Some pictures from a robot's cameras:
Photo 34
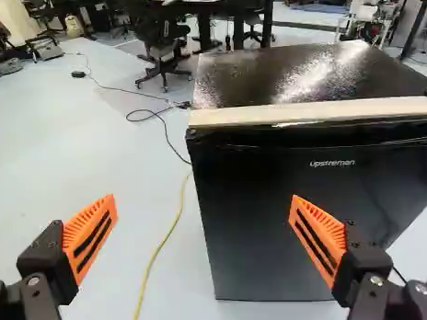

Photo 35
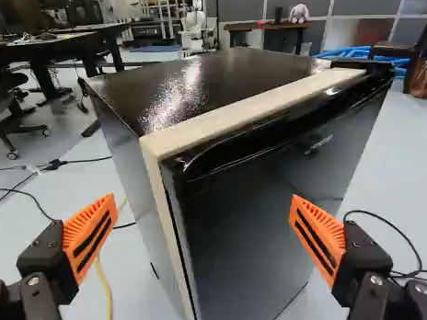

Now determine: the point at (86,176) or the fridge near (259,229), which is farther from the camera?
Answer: The point at (86,176), by depth.
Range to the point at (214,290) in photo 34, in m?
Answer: Estimated at 0.81 meters.
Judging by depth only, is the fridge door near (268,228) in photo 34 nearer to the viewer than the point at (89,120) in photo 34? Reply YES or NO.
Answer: YES
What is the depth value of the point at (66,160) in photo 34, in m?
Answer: Close to 1.59 meters.
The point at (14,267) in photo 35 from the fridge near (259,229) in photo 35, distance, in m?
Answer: Around 1.21 meters, point to point.
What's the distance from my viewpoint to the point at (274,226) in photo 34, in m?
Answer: Close to 0.51 meters.
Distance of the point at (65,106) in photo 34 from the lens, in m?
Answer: The depth is 2.25 meters.
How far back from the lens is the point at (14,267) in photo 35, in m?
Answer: It's roughly 0.96 meters from the lens.
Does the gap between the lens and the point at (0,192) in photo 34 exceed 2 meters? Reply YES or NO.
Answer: NO
